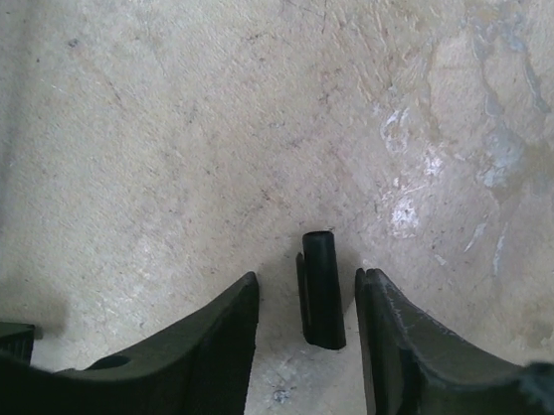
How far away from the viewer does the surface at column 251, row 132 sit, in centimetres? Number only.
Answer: 14.8
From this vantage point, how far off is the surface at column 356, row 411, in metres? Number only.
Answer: 0.163
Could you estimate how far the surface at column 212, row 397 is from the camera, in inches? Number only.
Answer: 3.6
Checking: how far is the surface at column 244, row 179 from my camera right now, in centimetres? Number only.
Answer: 15.0
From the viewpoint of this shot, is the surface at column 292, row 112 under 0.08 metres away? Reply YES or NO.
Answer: NO
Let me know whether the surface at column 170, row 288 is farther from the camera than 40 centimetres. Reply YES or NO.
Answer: NO
